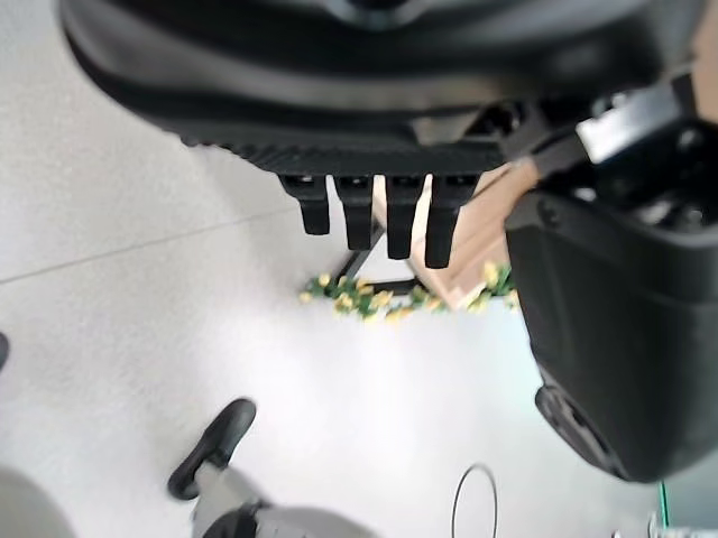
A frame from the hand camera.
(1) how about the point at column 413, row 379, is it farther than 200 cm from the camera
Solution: no
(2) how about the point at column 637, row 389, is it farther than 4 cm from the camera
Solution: yes
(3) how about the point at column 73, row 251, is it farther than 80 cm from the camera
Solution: no
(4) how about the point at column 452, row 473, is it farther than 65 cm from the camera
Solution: yes
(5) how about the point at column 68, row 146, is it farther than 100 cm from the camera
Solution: no
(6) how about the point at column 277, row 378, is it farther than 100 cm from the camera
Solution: no
